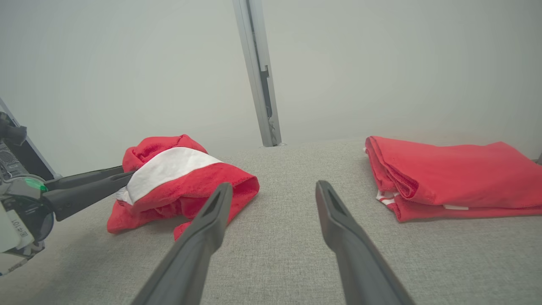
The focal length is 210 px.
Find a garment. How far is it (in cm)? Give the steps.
Position in the image: (178, 177)
Opposite edges: (126, 185), (250, 174)
Size in the image = sqrt((250 - 126)^2 + (185 - 174)^2) = 124 px
True size ≈ 13.4 cm
Distance from the camera = focal length * true size / size in the image = 210 * 13.4 / 124 = 22.7 cm
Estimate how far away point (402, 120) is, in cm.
66.5
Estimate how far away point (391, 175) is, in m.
0.231
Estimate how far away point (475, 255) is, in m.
0.172
